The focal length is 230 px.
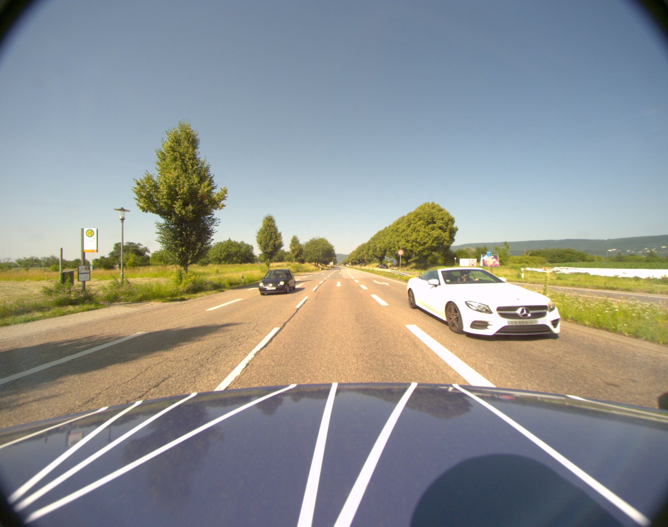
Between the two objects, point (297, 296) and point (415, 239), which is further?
point (415, 239)

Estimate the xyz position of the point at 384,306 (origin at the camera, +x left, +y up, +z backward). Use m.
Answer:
(-1.88, -1.56, -9.02)

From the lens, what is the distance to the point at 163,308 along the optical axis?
1097 centimetres

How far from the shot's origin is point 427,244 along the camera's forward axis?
5151cm

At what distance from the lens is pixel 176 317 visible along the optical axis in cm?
844

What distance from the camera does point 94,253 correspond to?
980 centimetres

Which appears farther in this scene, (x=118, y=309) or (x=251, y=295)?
(x=251, y=295)

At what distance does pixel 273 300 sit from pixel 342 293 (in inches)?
146

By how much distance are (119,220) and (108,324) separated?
7.33 m

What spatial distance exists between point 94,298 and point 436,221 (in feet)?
184

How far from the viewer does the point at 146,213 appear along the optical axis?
45.5ft

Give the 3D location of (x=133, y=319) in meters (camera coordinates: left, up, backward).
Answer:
(7.26, -1.92, -8.46)

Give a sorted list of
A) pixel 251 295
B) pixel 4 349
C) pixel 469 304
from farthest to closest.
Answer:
pixel 251 295
pixel 4 349
pixel 469 304

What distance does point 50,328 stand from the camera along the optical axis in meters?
7.29

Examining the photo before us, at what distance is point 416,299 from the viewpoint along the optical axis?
7297 mm

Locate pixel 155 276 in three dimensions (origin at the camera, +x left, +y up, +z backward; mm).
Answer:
(18250, -1036, -23858)

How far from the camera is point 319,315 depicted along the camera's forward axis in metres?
7.87

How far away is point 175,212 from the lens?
14.3 meters

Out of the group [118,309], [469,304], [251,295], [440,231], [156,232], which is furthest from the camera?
[440,231]

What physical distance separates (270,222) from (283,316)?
3085cm

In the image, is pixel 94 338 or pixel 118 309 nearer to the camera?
pixel 94 338

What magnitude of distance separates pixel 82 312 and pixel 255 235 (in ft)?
91.8

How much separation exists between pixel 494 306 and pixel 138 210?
17.5 metres
